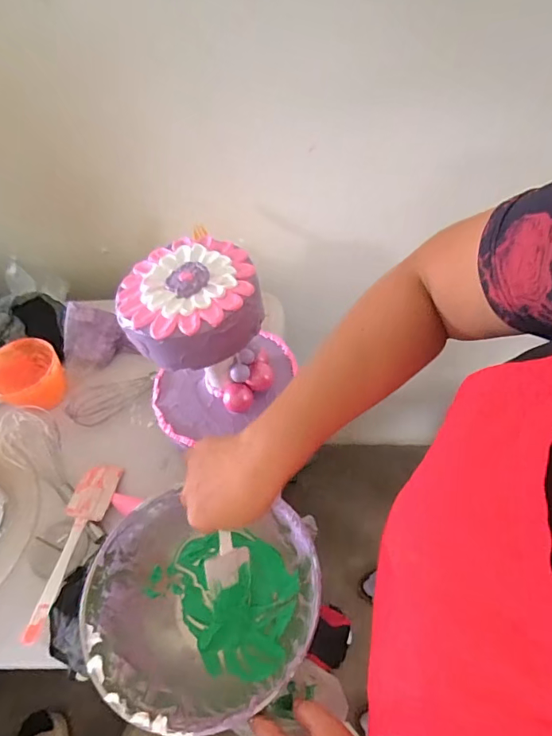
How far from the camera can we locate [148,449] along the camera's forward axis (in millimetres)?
687

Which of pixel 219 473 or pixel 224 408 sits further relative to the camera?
pixel 224 408

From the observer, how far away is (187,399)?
62.5cm

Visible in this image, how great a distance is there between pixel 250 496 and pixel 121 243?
69.2 centimetres

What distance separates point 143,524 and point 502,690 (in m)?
0.426

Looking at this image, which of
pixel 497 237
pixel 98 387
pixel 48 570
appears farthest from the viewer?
pixel 98 387

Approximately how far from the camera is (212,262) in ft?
1.642

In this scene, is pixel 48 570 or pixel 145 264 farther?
pixel 48 570

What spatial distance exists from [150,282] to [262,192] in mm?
348

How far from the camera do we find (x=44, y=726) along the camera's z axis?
41.50 inches

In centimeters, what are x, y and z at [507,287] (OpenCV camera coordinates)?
(15.0, -5.0, 28.4)

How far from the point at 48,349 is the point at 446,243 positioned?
66.3 centimetres

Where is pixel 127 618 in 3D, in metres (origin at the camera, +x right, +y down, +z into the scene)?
(-0.163, 0.281, 0.492)

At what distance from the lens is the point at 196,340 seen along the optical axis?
0.456m

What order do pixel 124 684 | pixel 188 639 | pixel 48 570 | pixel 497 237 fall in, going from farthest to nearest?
pixel 48 570, pixel 188 639, pixel 124 684, pixel 497 237

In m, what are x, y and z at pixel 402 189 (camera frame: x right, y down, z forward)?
(0.216, -0.293, 0.766)

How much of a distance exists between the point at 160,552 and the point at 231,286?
1.088ft

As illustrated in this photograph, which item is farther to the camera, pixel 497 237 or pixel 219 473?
pixel 219 473

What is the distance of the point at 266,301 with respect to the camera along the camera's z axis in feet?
2.793

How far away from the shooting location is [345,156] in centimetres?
68.1

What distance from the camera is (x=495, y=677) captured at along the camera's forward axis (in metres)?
0.198

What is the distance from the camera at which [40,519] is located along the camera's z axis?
614mm

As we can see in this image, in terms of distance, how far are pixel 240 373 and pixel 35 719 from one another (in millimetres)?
1115
